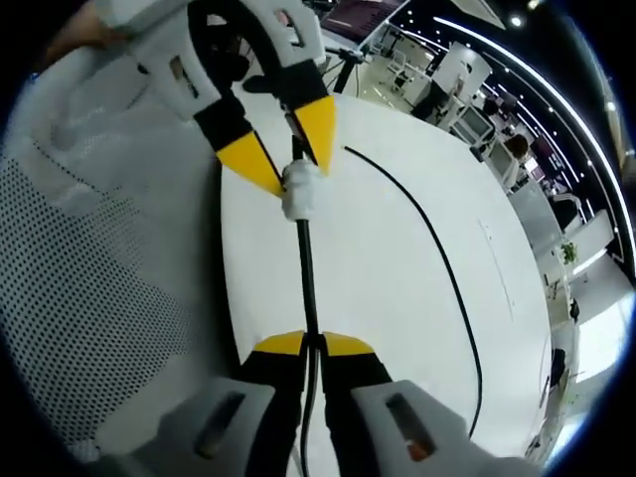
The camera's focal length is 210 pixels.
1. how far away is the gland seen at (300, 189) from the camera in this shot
The estimated depth of the gland seen at (300, 189) from the camera is 0.098 m.
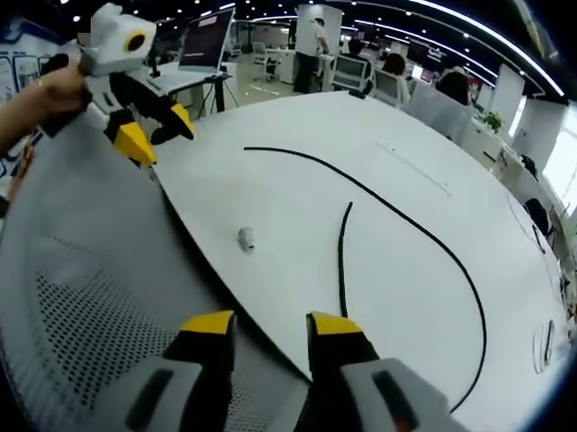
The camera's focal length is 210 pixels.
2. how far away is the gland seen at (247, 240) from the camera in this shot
The estimated depth of the gland seen at (247, 240) from the camera is 0.309 m.
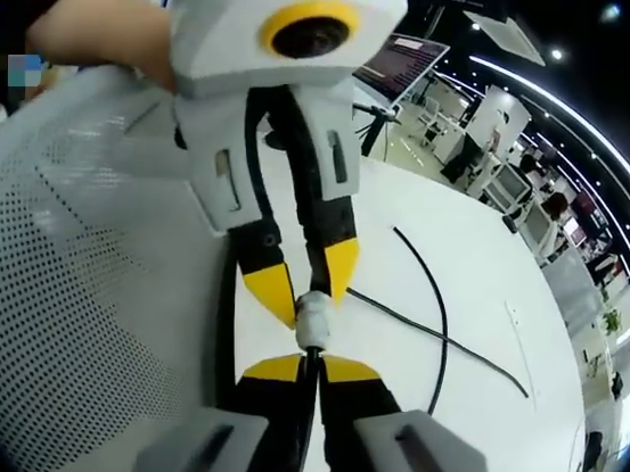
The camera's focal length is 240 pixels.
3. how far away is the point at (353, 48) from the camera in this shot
The estimated depth of the point at (353, 48) from the camera is 0.067 m.
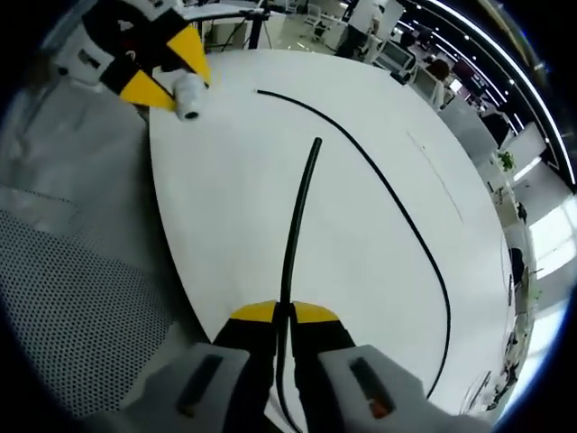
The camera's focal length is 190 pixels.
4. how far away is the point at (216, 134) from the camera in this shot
The estimated depth of the point at (216, 134) from the camera is 0.244 m.
